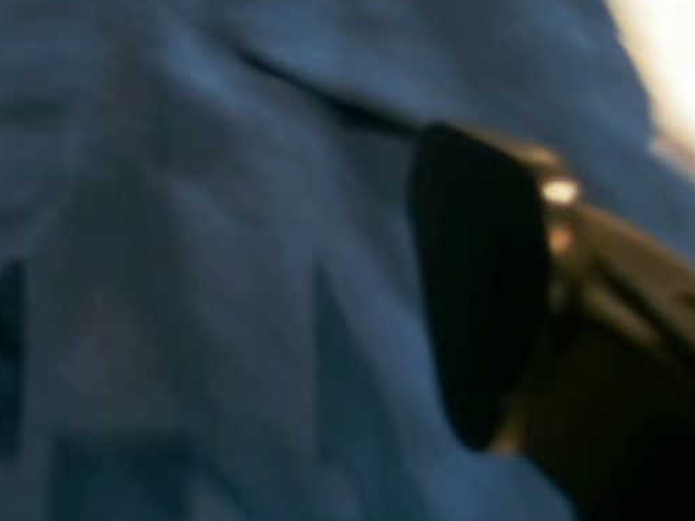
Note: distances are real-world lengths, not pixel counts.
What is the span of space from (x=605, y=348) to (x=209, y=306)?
0.14 metres

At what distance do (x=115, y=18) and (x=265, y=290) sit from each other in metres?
0.09

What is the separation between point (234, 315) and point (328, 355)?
0.03m

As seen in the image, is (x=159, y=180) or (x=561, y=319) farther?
(x=159, y=180)

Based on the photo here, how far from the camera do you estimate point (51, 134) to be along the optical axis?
0.20m

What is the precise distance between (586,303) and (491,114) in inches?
6.24

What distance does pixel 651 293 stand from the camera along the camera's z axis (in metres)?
0.08

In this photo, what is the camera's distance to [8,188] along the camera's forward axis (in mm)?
195

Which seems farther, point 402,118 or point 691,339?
point 402,118

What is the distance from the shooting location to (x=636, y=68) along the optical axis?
244 millimetres

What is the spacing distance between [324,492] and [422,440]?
0.03 m

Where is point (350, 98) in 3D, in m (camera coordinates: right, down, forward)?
(0.000, -0.046, 0.220)

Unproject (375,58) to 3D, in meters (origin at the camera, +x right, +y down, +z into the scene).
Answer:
(0.007, -0.058, 0.224)

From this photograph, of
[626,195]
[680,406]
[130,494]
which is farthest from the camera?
[626,195]

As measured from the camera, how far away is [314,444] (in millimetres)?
209

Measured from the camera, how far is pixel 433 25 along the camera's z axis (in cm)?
23.0

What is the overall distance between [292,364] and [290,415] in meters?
0.01

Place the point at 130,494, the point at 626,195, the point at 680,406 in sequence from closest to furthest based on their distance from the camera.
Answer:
the point at 680,406, the point at 130,494, the point at 626,195

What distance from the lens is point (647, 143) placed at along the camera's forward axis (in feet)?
0.79

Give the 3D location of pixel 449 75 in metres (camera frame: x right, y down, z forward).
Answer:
(0.028, -0.054, 0.229)

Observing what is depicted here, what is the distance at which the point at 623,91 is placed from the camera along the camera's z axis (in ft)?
0.79

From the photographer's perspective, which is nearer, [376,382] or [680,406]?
[680,406]

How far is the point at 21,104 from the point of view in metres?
0.20
